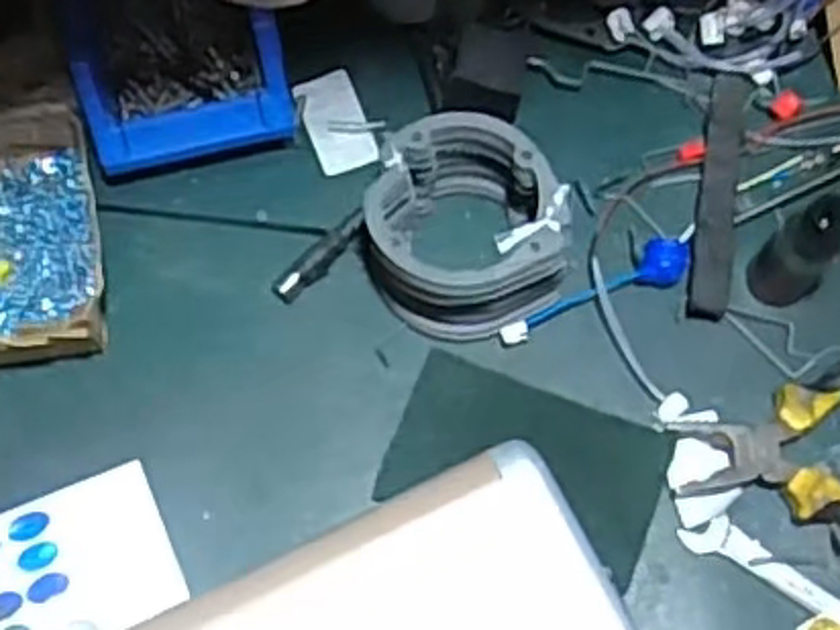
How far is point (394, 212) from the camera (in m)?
0.61
